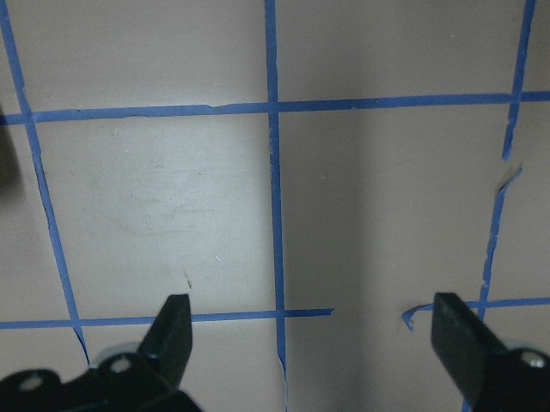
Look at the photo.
The distance between the camera and the spot at pixel (247,82) comes out to 38.7 cm.
The camera is separated from the spot at pixel (283,35) by 37.4 cm.
Measured in 3D, the distance from the spot at pixel (489,57) to the spot at pixel (283,35) is 19.9 cm.
The real-world distance between the spot at pixel (173,197) and the spot at pixel (186,92) is approximately 11.0 cm.
Measured in 3D, the distance from the spot at pixel (439,148) to the spot at pixel (492,208) is 9.4 cm.
In camera coordinates, the spot at pixel (173,197) has a depth of 42.5 cm.
The camera is separated from the spot at pixel (439,148) by 41.4 cm.
